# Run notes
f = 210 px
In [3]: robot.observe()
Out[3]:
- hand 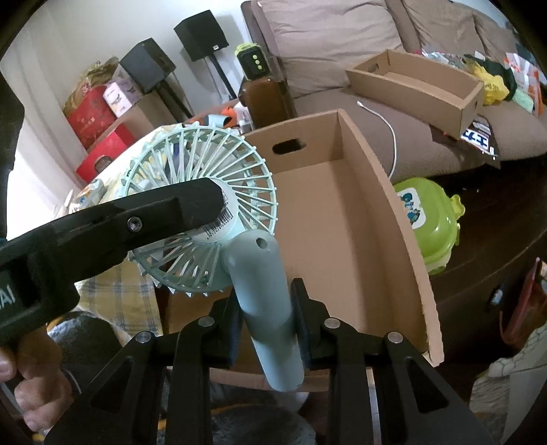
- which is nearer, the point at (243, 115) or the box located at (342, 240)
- the box located at (342, 240)
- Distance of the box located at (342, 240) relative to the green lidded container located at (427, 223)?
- 20.7cm
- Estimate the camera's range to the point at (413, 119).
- 37.4cm
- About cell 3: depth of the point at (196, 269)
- 9.1cm
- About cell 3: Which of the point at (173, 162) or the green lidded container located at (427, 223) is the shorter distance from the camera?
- the point at (173, 162)
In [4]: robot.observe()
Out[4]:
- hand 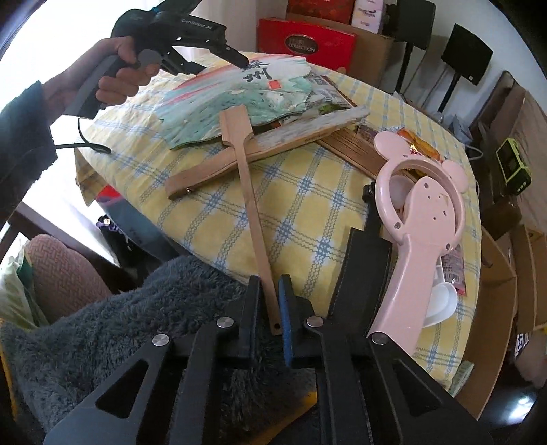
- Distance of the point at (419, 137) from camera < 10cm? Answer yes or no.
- no
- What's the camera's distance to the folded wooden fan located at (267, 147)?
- 16.0cm
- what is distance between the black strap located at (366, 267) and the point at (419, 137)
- 24.0cm
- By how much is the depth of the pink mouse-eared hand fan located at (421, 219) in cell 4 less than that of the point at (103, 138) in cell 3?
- 53.3cm
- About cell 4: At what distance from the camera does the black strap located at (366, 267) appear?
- 12.9cm
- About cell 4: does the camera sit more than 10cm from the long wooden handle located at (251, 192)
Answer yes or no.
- yes
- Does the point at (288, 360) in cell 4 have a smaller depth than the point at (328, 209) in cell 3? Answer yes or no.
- yes
